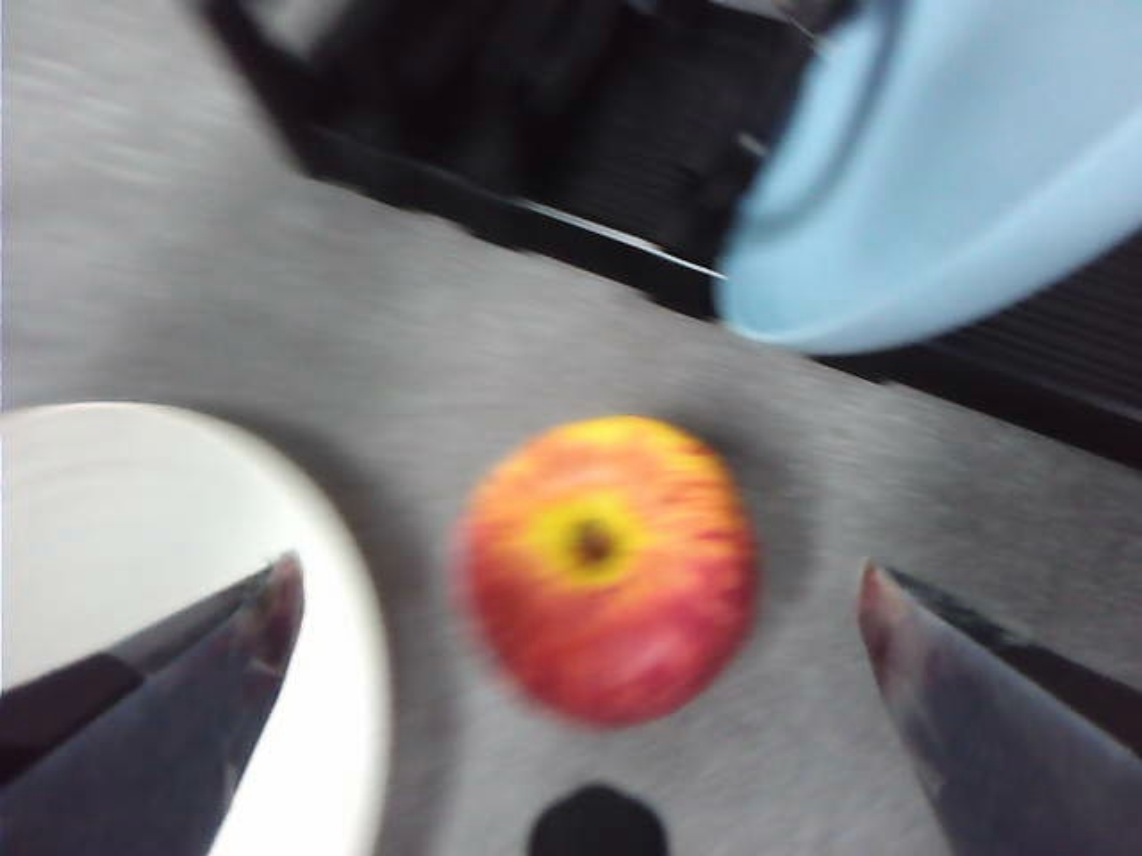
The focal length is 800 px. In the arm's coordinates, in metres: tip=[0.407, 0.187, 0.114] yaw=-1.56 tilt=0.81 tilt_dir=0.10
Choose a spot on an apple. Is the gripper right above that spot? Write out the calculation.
Apple: pixel (609, 575)
Where the gripper would land: (597, 620)
Gap right in the picture: about 0.003 m
Gap up in the picture: about 0.009 m
Picture right, in the arm's axes = (cos(yaw), sin(yaw)) = (cos(-1.56), sin(-1.56)) = (0.011, -1.000)
Picture up, in the arm's axes = (-sin(yaw), cos(yaw)) = (1.000, 0.011)
Move = gap right * picture right + gap up * picture up = 0.003 * (0.011, -1.000) + 0.009 * (1.000, 0.011) = (0.009, -0.003) m
Target = tip + move = (0.407, 0.187) + (0.009, -0.003) = (0.416, 0.184) m
Length of the move = sqrt(0.009^2 + (-0.003)^2) = 0.009 m
Lined up (within 0.02 m)? 0.009 < 0.02, so yes
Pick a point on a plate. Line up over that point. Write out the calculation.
Plate: pixel (140, 507)
Where the gripper would land: (597, 620)
Gap right in the picture: about -0.147 m
Gap up in the picture: about 0.049 m
Picture right, in the arm's axes = (cos(yaw), sin(yaw)) = (cos(-1.56), sin(-1.56)) = (0.011, -1.000)
Picture up, in the arm's axes = (-sin(yaw), cos(yaw)) = (1.000, 0.011)
Move = gap right * picture right + gap up * picture up = -0.147 * (0.011, -1.000) + 0.049 * (1.000, 0.011) = (0.047, 0.148) m
Target = tip + move = (0.407, 0.187) + (0.047, 0.148) = (0.454, 0.335) m
Length of the move = sqrt(0.047^2 + 0.148^2) = 0.155 m
Lined up before the move (within 0.02 m)? 0.155 >= 0.02, so no
